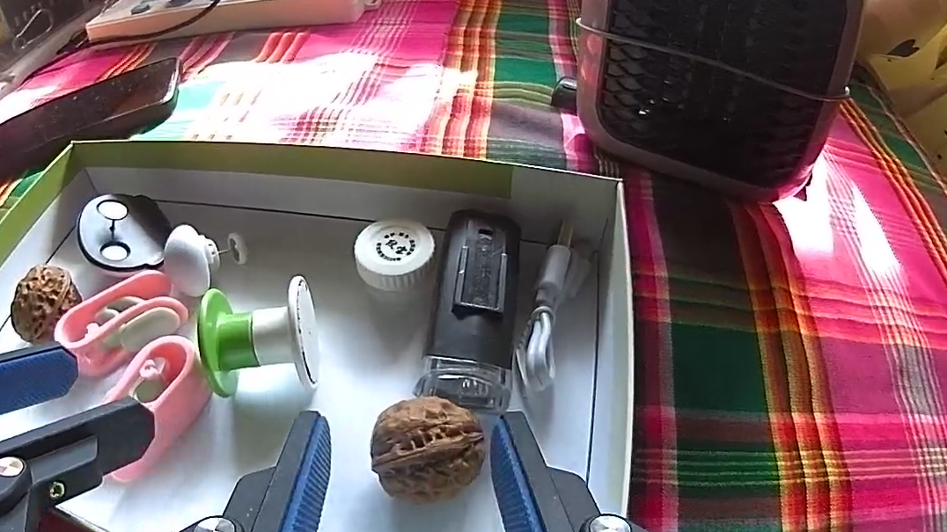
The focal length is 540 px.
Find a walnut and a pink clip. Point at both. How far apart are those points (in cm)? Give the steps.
Walnut: pixel (426, 445), depth ≈ 12.8 cm
Pink clip: pixel (167, 382), depth ≈ 15.7 cm
Gap in the image plane ≈ 8.0 cm
Depth gap = 15.7 - 12.8 = 2.9 cm
Distance = √(gap in the image plane² + depth gap²) = √(8.0² + 2.9²) = 8.5 cm
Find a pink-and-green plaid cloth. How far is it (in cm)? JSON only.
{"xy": [841, 393], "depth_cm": 14.8}
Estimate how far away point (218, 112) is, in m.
0.280
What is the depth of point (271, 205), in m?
0.214
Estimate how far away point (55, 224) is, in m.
0.214
